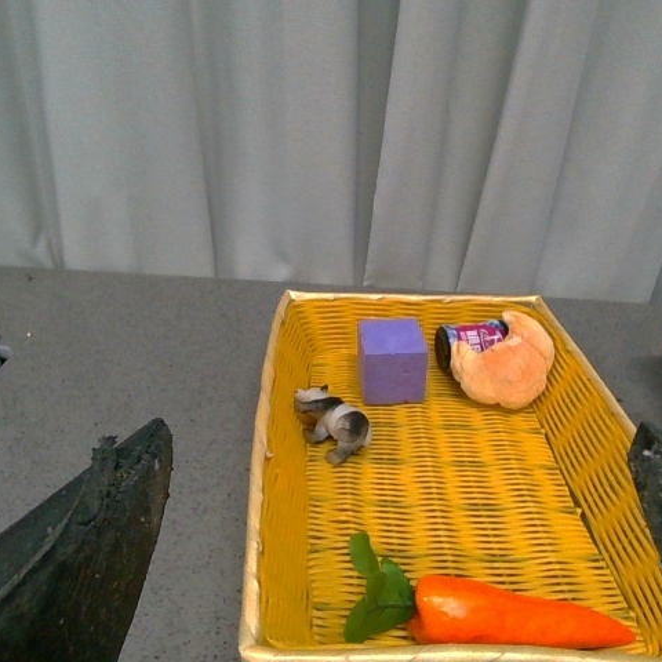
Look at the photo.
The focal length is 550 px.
Q: how far do the fingers have to go forward to get to the yellow tray at (512,499)
Report lengths in cm.
A: Around 23.4 centimeters.
Q: What lateral correction lines the TCP up with the yellow tray at (512,499)? Report lengths in cm.
A: Right 12.3 centimeters.
Q: From the gripper's perspective, how far above or below its aim is the yellow tray at (512,499)? Report lengths in cm.
A: Down 26.0 centimeters.
